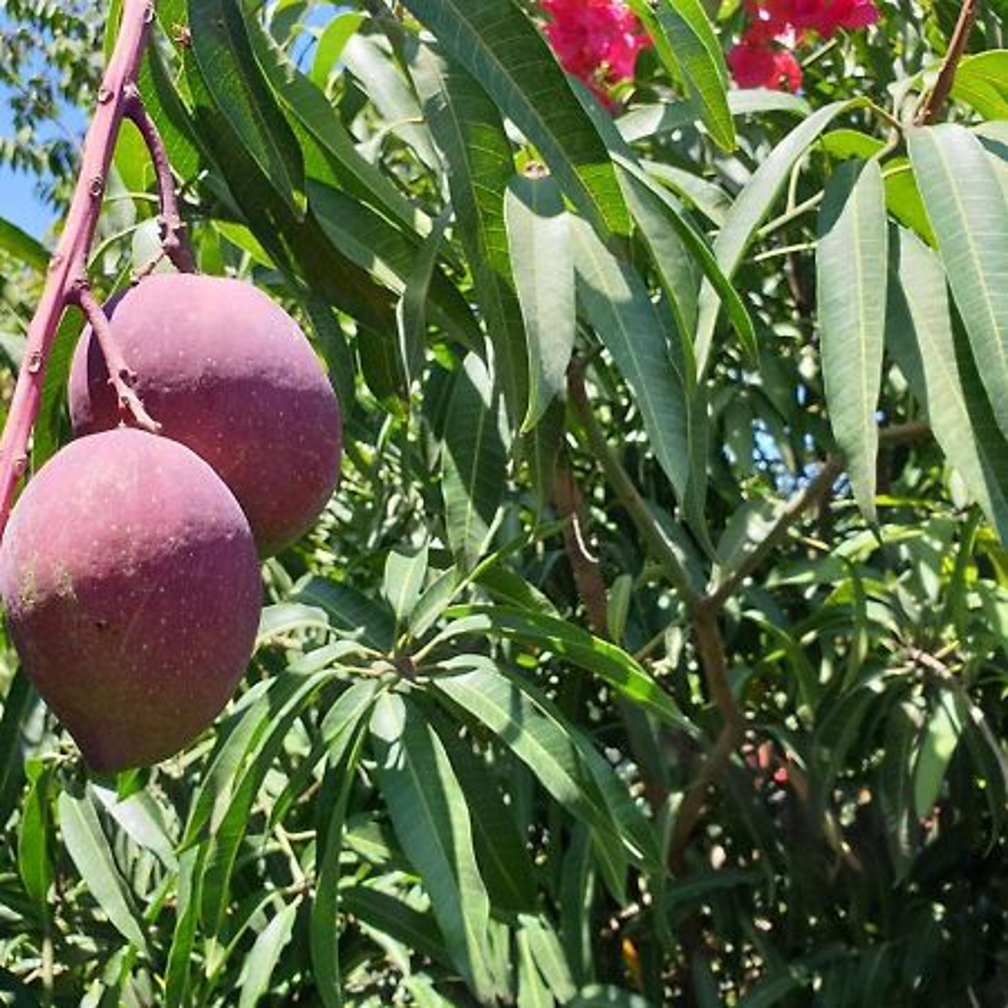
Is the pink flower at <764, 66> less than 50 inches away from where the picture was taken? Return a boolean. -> false
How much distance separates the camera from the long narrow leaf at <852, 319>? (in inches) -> 48.6
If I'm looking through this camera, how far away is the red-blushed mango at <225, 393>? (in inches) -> 39.6
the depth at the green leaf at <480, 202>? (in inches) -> 43.6
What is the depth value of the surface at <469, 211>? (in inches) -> 43.5
